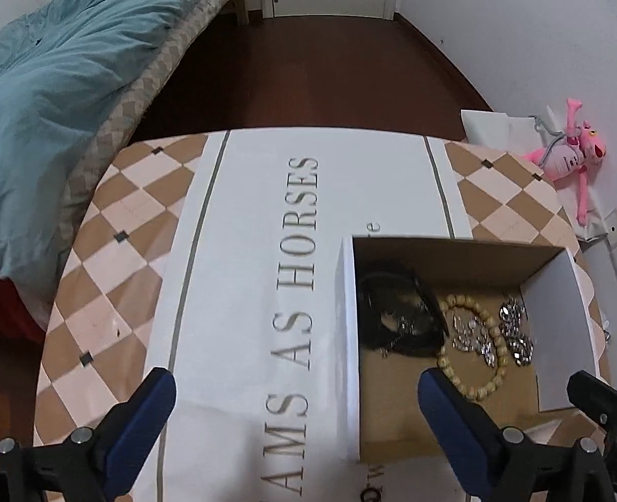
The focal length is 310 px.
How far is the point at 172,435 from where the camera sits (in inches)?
6.90

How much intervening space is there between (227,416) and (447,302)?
0.185 metres

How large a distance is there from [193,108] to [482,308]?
1266 mm

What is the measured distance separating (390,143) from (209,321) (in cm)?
26.3

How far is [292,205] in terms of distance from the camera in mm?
277

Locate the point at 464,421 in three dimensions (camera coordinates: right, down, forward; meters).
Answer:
(0.047, 0.049, 0.073)

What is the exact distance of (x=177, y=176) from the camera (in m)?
0.299

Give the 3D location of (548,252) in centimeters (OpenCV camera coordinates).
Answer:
(18.3, -0.4, 18.4)

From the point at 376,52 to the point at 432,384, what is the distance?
178.6 centimetres

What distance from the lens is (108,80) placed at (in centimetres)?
34.2

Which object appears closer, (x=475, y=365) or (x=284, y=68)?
(x=475, y=365)

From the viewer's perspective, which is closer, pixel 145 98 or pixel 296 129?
pixel 296 129

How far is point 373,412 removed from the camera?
0.615ft

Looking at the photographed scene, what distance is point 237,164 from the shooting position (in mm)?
305

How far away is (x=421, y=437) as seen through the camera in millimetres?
177

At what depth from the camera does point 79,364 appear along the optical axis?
196 millimetres

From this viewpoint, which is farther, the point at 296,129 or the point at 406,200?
the point at 296,129
